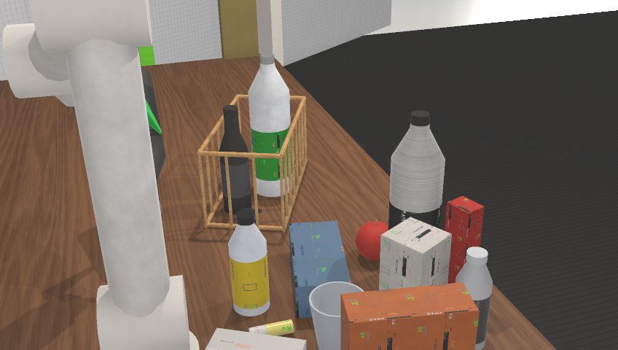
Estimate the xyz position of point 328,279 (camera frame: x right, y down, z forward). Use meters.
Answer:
(0.031, 0.170, 1.065)

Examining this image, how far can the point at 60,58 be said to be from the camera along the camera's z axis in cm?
83.1

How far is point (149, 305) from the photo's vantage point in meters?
0.880

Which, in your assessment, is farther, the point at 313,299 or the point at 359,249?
the point at 359,249

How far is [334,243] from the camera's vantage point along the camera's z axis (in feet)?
3.814

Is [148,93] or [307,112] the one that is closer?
[148,93]

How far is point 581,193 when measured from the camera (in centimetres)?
299.3

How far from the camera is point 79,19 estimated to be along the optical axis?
0.692 metres

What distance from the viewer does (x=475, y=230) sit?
41.63 inches

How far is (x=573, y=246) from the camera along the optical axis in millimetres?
2599

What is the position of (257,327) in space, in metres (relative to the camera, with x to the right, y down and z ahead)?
(-0.081, 0.239, 1.026)

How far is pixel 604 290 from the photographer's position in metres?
2.335

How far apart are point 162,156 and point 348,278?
402 millimetres

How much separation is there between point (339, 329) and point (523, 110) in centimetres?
332.0

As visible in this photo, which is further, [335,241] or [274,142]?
[274,142]

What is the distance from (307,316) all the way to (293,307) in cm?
3.7

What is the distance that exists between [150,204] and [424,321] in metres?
0.367
